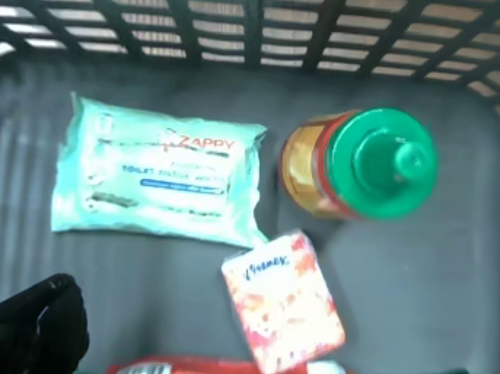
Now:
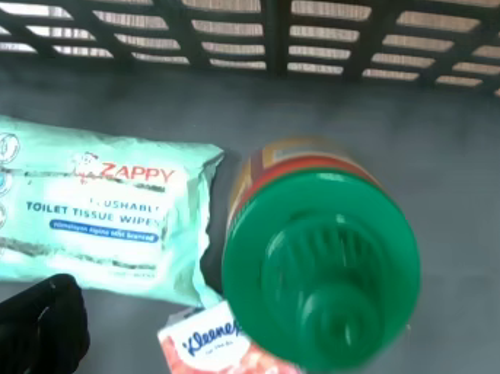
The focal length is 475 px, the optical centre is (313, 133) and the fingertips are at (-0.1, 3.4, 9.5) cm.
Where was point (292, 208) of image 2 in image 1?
[368, 127]
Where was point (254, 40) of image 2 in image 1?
[302, 43]
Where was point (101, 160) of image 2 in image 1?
[178, 134]
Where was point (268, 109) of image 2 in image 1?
[299, 98]
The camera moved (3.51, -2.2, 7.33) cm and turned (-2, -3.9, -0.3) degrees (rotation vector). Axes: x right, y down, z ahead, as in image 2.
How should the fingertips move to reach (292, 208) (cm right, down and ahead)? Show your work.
Same point in image 1: (368, 127)
Lens distortion: small
Without the rotation = (368, 127) rotated by (2, 3.9, 0.3) degrees = (401, 111)
Parallax in x = 401 - 292 = 109 px
Pixels from centre = 401 - 313 = 88 px
Depth = (focal length * move right - pixels from centre * move ahead) / parallax = (475 * 3.51 - 88 * 7.33) / 109 = (1667.25 - 645.04) / 109 = 1022.21 / 109 = 9.4 cm
Right of the camera = (x - centre x) * depth / focal length = (292 - 313) * 9.4 / 475 = -0.4 cm
Down from the camera = (y - centre y) * depth / focal length = (208 - 133) * 9.4 / 475 = 1.5 cm
Offset = (right, down, depth) - fingertips = (-0.4, 1.5, 9.4) - (-0.1, 3.4, 9.5) = (-0.3, -1.9, -0.1) cm
Between the fingers? maybe
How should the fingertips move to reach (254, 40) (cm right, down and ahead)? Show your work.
Same point in image 1: (302, 43)
Lens distortion: small
Without the rotation = (302, 43) rotated by (2, 3.9, 0.3) degrees = (335, 26)
Parallax in x = 335 - 254 = 81 px
Pixels from centre = 335 - 313 = 22 px
Depth = (focal length * move right - pixels from centre * move ahead) / parallax = (475 * 3.51 - 22 * 7.33) / 81 = (1667.25 - 161.26) / 81 = 1505.99 / 81 = 18.6 cm
Right of the camera = (x - centre x) * depth / focal length = (254 - 313) * 18.6 / 475 = -2.3 cm
Down from the camera = (y - centre y) * depth / focal length = (40 - 133) * 18.6 / 475 = -3.6 cm
Offset = (right, down, depth) - fingertips = (-2.3, -3.6, 18.6) - (-0.1, 3.4, 9.5) = (-2.2, -7.0, 9.1) cm
Between the fingers? no
